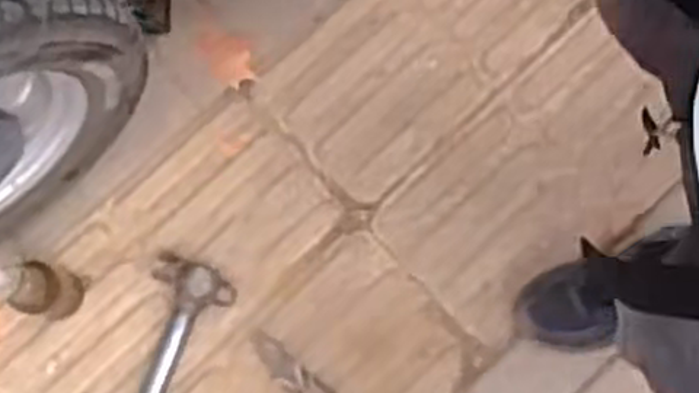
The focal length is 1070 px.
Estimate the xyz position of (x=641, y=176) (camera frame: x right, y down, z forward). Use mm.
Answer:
(371, -25, 1348)

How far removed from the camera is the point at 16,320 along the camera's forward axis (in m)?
1.359

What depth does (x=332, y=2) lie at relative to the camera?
4.665 ft

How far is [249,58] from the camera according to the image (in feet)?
4.626

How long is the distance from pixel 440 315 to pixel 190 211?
34.8cm

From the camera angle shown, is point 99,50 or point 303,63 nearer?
point 99,50

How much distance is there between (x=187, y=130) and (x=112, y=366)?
0.313 meters

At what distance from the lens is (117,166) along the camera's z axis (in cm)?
139.9

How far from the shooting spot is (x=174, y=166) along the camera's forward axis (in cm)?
139.7

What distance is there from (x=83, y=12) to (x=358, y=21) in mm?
466

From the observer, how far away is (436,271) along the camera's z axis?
133.5cm

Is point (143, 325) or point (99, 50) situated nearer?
point (99, 50)

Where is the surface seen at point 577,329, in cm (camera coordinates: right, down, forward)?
(27.8, 16.2, 130.2)

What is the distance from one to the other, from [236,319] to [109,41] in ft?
1.356

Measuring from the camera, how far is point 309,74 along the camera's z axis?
4.608 feet

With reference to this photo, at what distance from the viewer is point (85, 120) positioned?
123.2cm

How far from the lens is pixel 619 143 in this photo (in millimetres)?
1350

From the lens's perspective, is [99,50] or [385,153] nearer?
[99,50]

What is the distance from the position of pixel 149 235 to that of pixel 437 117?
0.402 metres

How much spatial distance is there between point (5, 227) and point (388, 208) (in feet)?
1.574

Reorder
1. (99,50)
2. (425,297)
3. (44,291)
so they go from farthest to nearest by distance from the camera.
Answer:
(425,297) → (44,291) → (99,50)

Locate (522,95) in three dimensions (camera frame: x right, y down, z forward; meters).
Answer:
(0.224, -0.132, 1.376)

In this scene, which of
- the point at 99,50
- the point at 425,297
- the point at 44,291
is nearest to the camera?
the point at 99,50
